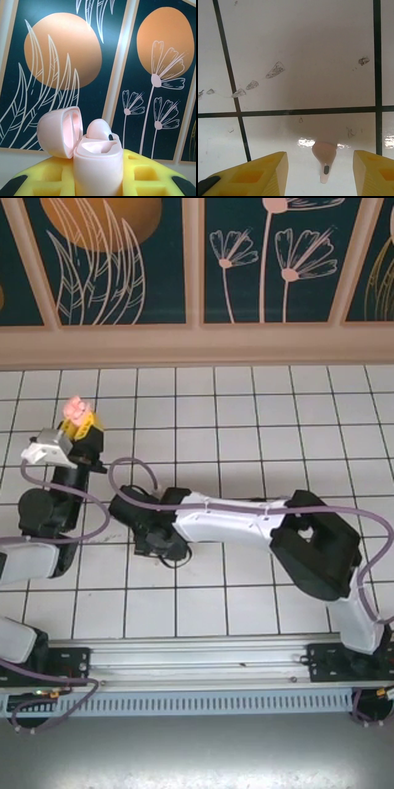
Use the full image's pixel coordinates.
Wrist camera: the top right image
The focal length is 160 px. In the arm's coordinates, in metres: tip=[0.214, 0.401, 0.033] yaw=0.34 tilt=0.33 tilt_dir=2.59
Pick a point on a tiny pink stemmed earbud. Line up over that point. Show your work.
Tiny pink stemmed earbud: pixel (323, 153)
Spot straight below the gripper: (325, 143)
Gap right in the image ≈ -0.001 m
Gap up in the image ≈ -0.006 m
Image right, in the arm's axes = (cos(yaw), sin(yaw)) = (cos(0.34), sin(0.34)) = (0.943, 0.333)
Image up, in the arm's axes = (-sin(yaw), cos(yaw)) = (-0.333, 0.943)
Move = gap right * image right + gap up * image up = -0.001 * (0.943, 0.333) + (-0.006) * (-0.333, 0.943) = (0.001, -0.006) m
New position = tip + move = (0.214, 0.401) + (0.001, -0.006) = (0.215, 0.395) m
Distance to move = sqrt(0.001^2 + (-0.006)^2) = 0.006 m
Lined up before moving (within 0.02 m)? 0.006 < 0.02, so yes
